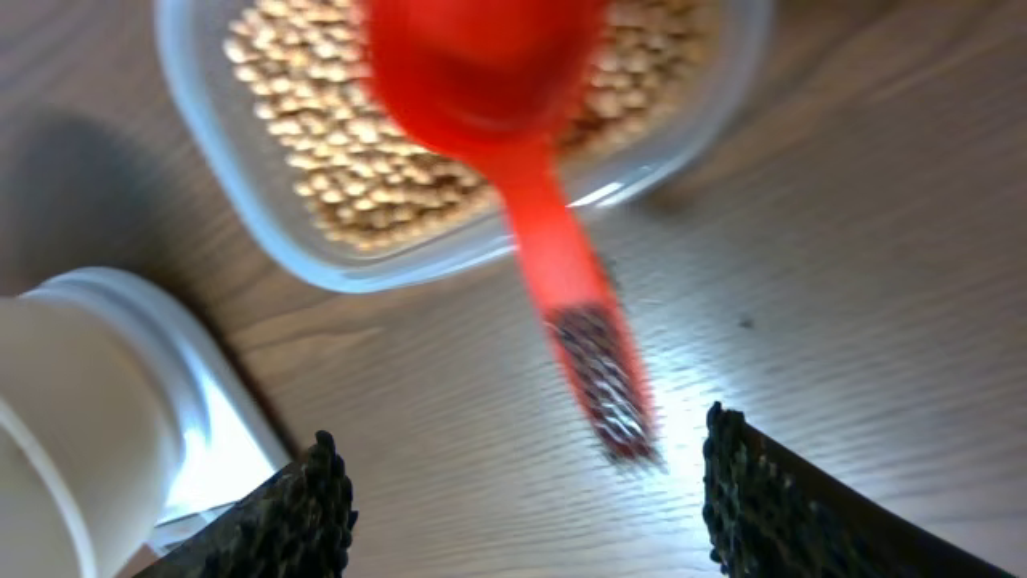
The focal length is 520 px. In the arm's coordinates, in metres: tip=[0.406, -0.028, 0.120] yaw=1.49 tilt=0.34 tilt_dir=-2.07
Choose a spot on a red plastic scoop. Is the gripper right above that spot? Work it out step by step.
Red plastic scoop: at (478, 61)
Going straight down, the gripper lands at: (565, 365)
Gap right in the image ≈ -0.033 m
Gap up in the image ≈ 0.080 m
Image right, in the arm's axes = (cos(yaw), sin(yaw)) = (cos(1.49), sin(1.49)) = (0.081, 0.997)
Image up, in the arm's axes = (-sin(yaw), cos(yaw)) = (-0.997, 0.081)
Move = gap right × image right + gap up × image up = -0.033 × (0.081, 0.997) + 0.080 × (-0.997, 0.081) = (-0.082, -0.026) m
Target = tip + move = (0.406, -0.028) + (-0.082, -0.026) = (0.324, -0.054) m
Distance to move = √((-0.082)² + (-0.026)²) = 0.086 m
Lined up (within 0.02 m)? 0.086 ≥ 0.02, so no
